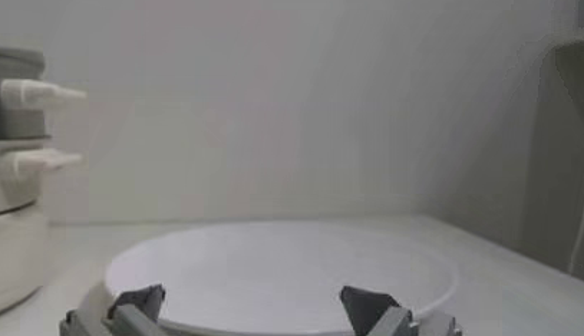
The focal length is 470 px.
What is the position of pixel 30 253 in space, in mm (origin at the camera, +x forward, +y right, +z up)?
(398, -237, -77)

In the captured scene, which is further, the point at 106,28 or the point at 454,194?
the point at 454,194

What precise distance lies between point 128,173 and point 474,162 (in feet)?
1.90

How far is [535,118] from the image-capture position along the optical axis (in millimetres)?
853

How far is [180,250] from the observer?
50.3 cm

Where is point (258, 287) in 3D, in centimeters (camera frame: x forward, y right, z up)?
(45.4, -3.3, -11.7)

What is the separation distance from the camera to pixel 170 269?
463 mm

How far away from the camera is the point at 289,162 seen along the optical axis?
0.77m

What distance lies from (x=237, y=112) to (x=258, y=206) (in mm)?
156

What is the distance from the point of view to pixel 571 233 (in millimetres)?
898

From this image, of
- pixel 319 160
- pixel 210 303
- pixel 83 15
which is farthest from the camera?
pixel 319 160

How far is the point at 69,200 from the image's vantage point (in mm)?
707

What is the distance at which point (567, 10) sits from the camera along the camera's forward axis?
835 millimetres

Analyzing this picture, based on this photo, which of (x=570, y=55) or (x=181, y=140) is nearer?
(x=181, y=140)

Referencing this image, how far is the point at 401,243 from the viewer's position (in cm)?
54.2

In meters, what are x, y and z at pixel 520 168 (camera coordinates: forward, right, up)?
(0.861, 0.387, -0.002)

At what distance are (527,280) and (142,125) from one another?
54.5 cm

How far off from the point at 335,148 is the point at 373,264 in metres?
0.31

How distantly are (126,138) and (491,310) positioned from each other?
1.792 feet

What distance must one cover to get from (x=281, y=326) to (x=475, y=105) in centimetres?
59.9

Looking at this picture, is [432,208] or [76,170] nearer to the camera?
[76,170]

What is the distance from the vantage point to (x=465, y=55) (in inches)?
31.91

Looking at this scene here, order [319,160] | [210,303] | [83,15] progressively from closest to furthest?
[210,303]
[83,15]
[319,160]
